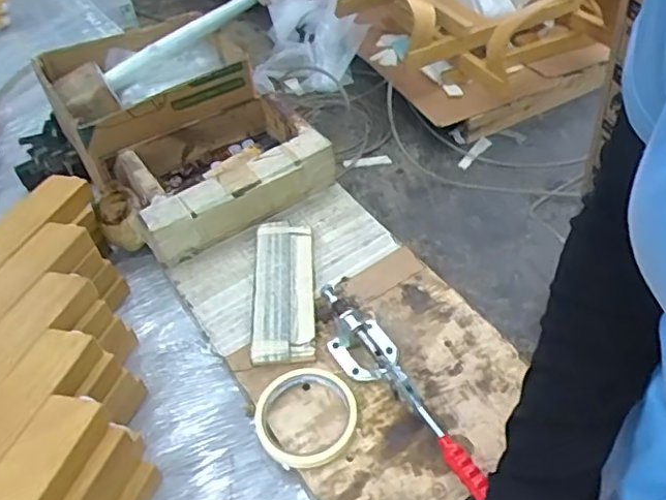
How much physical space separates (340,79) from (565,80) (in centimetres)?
84.3

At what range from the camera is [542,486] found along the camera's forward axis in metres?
0.378

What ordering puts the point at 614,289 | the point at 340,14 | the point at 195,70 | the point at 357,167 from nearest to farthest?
the point at 614,289, the point at 195,70, the point at 357,167, the point at 340,14

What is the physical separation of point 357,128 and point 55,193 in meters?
1.598

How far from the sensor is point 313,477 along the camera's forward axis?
0.523 metres

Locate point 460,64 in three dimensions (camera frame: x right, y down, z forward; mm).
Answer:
(450, -654, 2096)

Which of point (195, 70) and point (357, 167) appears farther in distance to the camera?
point (357, 167)

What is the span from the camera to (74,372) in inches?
20.20

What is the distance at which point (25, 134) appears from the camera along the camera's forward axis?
0.965 metres

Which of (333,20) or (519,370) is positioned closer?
(519,370)

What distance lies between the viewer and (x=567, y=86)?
218.1cm

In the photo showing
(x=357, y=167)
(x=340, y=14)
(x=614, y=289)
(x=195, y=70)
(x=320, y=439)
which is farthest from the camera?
(x=340, y=14)

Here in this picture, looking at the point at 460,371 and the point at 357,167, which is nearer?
the point at 460,371

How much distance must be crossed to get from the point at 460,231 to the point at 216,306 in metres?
1.264

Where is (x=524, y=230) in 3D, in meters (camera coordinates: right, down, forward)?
(0.565, -0.056, 1.756)

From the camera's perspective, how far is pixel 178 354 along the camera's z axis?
634 millimetres

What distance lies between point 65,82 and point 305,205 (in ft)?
1.262

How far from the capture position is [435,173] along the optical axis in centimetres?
202.3

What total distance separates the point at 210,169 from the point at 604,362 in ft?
1.859

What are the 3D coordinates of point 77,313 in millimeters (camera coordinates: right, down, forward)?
(-246, 61, 570)

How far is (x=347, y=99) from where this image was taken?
7.628 feet

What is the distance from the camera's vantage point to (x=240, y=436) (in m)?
0.569

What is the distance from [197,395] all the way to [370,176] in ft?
4.945
